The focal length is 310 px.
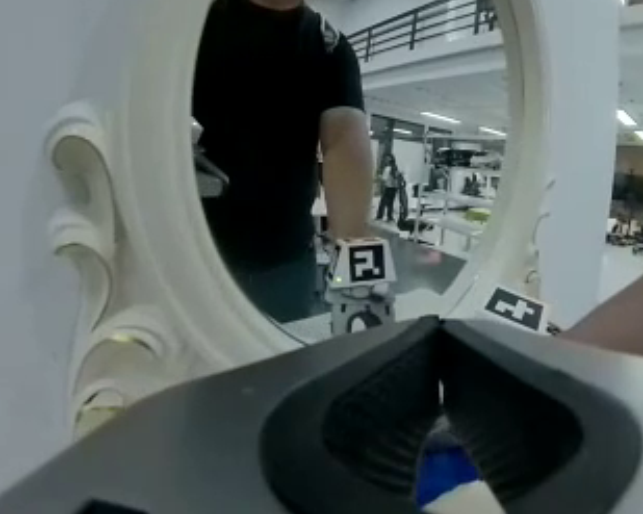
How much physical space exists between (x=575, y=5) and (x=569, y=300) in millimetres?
766

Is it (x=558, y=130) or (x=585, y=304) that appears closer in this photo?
(x=558, y=130)

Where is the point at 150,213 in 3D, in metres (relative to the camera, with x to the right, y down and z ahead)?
(-0.108, -0.022, 0.201)

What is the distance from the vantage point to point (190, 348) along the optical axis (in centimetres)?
24.2

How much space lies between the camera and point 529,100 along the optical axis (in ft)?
1.232

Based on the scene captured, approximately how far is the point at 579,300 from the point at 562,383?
1000 millimetres

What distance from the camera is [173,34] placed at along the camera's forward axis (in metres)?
0.167

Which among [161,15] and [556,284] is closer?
[161,15]

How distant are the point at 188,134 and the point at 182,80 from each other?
0.111 feet

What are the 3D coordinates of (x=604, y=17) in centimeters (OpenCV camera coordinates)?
(83.1, -70.4, 49.8)

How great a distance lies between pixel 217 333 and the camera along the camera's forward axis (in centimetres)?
24.6

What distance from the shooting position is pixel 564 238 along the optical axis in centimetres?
55.7

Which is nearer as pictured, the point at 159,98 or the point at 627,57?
the point at 159,98

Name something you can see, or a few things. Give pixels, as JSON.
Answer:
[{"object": "blue cloth", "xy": [440, 475]}]

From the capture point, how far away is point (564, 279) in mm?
619

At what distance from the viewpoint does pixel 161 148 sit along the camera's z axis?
0.190m

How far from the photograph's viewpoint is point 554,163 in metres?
0.442

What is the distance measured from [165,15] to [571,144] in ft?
2.286
